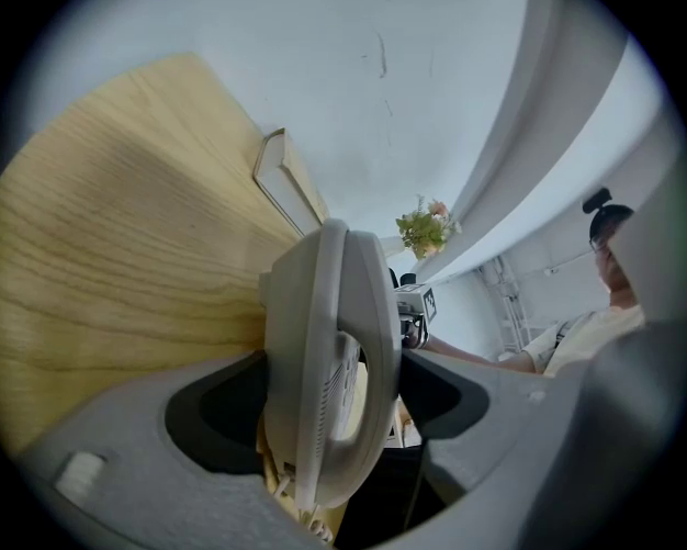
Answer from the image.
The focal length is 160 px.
At which pixel can you see the handset, and how far away, in centimetres? -> [376, 289], 7.3 centimetres
What depth would a depth sensor at the camera report for the surface at [340, 386]? Reply in plain English. -> Close to 7.8 centimetres.
